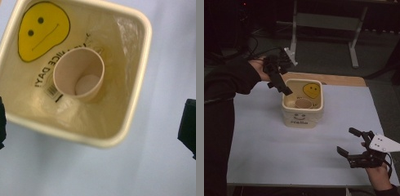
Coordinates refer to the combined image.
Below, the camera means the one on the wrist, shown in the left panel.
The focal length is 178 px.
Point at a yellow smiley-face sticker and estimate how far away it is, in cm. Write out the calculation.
Position in the image: (42, 31)
Endpoints: (18, 43), (65, 11)
Apparent size = √((65 − 18)² + (43 − 11)²) = 57 px
Actual size ≈ 7.2 cm
Depth = focal length × actual size / apparent size = 178 × 7.2 / 57 = 22.5 cm
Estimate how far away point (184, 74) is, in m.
0.329
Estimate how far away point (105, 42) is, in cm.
23.1
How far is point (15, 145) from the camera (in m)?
0.326
